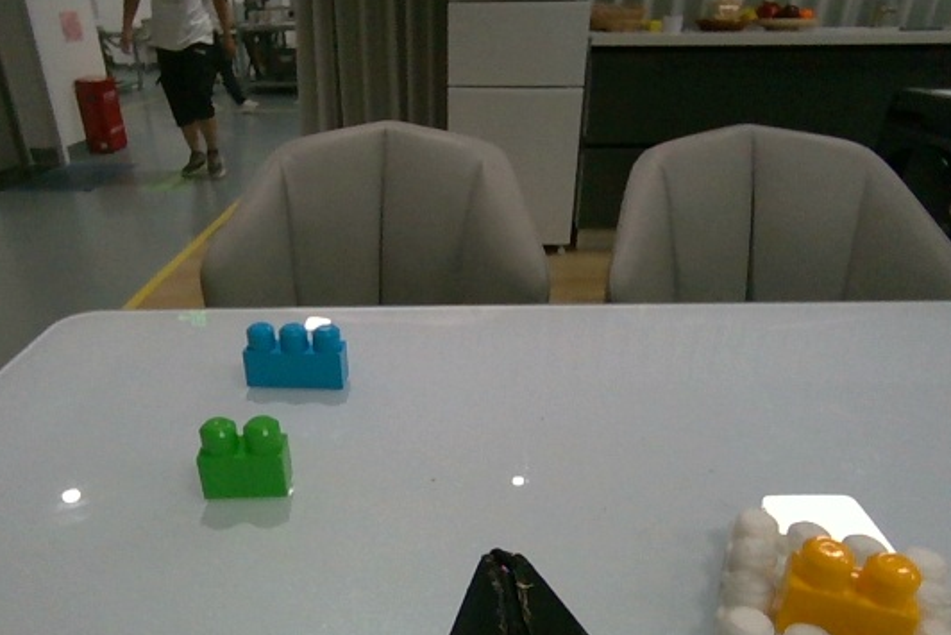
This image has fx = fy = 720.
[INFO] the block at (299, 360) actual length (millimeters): 97
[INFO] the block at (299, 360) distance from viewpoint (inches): 27
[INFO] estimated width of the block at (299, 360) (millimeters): 61
